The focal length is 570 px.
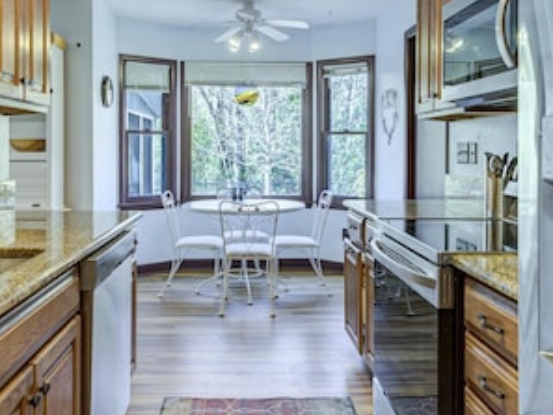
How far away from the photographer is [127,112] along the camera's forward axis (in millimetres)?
5380

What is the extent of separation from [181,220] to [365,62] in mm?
2424

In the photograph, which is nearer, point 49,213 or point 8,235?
point 8,235

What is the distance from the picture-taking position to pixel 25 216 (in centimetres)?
269

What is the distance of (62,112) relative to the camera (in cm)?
449

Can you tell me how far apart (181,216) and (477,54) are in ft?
13.3

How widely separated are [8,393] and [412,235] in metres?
1.39

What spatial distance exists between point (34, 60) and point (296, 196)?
3.88m

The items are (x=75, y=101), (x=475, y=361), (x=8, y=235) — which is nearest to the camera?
(x=475, y=361)

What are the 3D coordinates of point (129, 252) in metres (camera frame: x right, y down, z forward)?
(-0.65, 0.19, 2.49)

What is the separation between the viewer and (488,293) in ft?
5.03

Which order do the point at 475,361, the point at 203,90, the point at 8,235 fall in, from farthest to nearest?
the point at 203,90 > the point at 8,235 > the point at 475,361

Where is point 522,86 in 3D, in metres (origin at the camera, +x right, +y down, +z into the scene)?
(0.43, -0.21, 1.01)

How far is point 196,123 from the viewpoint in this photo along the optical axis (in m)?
5.82

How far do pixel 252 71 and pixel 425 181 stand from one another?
2.17 meters

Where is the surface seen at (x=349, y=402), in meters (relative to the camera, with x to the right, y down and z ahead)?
(0.35, 0.95, 2.85)

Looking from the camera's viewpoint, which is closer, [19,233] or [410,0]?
[19,233]

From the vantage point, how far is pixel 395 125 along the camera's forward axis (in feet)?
16.7

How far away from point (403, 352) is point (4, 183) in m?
2.03

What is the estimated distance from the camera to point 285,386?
3049 mm

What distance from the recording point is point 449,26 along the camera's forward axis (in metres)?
2.45

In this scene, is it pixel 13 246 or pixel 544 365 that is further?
pixel 13 246

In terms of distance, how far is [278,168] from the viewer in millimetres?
5977
